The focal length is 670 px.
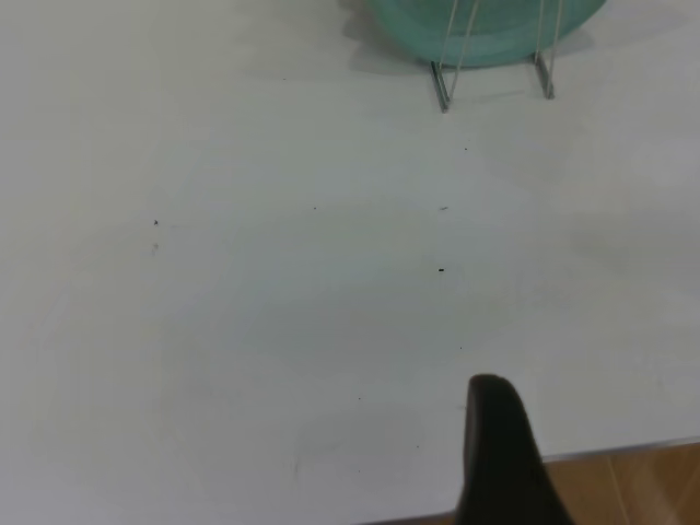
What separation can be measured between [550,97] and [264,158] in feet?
0.765

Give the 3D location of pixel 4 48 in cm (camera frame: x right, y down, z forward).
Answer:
(-30.7, -19.4, 58.8)

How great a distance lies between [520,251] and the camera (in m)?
0.475

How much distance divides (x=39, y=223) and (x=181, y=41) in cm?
20.2

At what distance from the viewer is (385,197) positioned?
50.2cm

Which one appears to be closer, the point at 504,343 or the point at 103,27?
the point at 504,343

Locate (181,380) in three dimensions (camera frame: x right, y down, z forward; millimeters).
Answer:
(-115, 72, 439)

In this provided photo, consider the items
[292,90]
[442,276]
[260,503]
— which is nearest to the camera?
[260,503]

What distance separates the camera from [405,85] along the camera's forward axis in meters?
0.552

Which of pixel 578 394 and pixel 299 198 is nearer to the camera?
pixel 578 394

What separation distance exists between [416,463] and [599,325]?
15.4 cm

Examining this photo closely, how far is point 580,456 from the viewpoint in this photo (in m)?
0.407

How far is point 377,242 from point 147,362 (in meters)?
0.178

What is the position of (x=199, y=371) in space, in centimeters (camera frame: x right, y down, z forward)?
(-10.4, 6.6, 44.1)

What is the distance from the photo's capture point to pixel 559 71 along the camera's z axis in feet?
1.812

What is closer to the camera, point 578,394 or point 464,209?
point 578,394

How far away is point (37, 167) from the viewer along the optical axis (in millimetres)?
526

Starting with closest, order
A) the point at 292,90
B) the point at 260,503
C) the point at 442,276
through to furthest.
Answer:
the point at 260,503 < the point at 442,276 < the point at 292,90

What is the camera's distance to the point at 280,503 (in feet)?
1.313

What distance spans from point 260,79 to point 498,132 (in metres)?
0.201

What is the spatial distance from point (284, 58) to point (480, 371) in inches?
12.41

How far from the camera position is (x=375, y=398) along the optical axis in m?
0.428

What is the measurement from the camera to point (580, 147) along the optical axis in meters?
0.516
